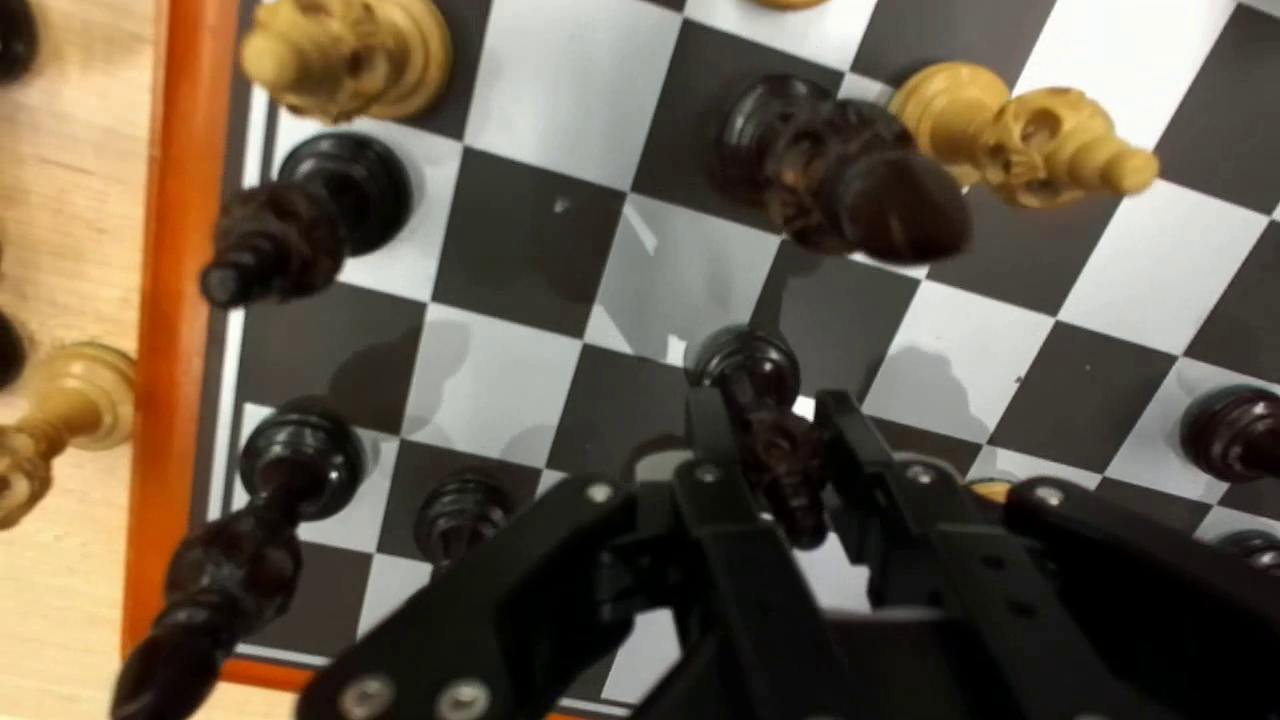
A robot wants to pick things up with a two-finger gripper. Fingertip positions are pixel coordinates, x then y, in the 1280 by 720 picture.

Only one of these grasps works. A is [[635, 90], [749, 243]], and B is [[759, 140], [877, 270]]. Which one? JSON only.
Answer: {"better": "B", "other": "misses"}

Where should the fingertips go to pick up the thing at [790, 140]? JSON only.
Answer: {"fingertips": [[723, 85], [952, 272]]}

